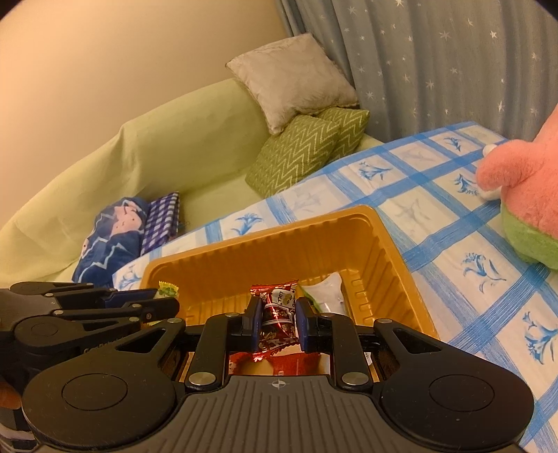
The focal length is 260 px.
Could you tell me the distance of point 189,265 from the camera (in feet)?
0.954

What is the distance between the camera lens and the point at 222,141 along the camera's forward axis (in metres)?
1.095

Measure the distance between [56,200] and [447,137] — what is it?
1.620 m

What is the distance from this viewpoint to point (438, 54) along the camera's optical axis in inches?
18.81

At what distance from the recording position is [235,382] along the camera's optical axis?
0.057 metres

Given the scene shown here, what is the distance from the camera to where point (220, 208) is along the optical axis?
1.071 meters

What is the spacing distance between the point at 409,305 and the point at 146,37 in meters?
1.510

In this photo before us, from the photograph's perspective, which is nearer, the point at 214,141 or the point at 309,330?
the point at 309,330

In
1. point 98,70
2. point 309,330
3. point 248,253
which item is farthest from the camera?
point 98,70

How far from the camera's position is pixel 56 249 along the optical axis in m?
1.136

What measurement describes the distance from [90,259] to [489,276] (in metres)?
1.111

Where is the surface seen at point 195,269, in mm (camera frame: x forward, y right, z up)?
(294, -97, -33)

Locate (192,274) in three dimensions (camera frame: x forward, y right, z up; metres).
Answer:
(0.296, -0.101, -0.039)

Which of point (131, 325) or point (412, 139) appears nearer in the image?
point (131, 325)

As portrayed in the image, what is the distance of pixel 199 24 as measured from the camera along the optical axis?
957 millimetres

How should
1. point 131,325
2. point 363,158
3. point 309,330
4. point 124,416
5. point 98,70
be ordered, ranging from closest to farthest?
point 124,416, point 309,330, point 131,325, point 363,158, point 98,70

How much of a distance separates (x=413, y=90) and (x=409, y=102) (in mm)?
59

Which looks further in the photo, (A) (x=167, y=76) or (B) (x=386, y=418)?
(A) (x=167, y=76)

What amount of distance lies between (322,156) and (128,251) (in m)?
0.728

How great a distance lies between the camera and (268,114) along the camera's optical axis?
37.45 inches

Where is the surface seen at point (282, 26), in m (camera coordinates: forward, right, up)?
(1.084, 0.024, 1.190)

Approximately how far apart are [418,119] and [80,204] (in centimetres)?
151.0

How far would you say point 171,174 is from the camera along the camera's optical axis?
1.098 m
